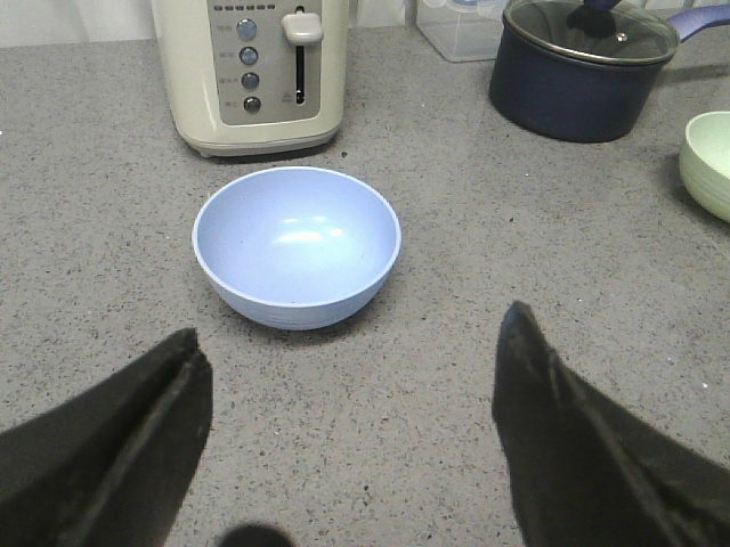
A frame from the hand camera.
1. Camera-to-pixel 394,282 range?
About 15.9 in.
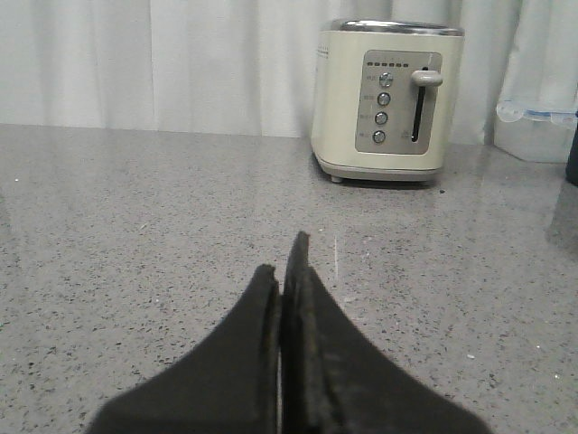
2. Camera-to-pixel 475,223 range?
About 16.6 in.
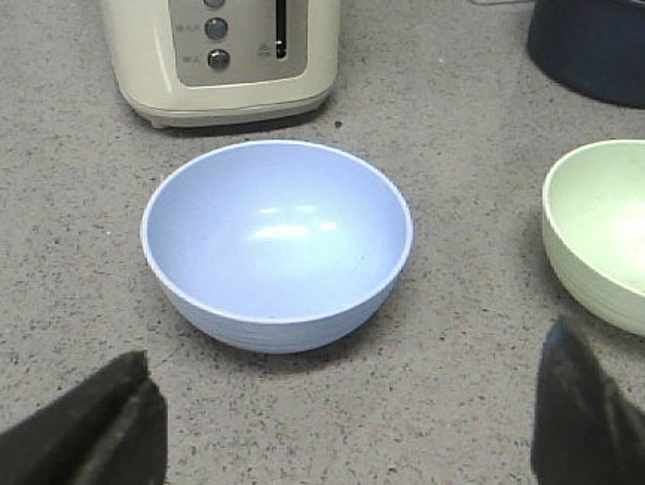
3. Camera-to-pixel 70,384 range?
About 13.9 in.
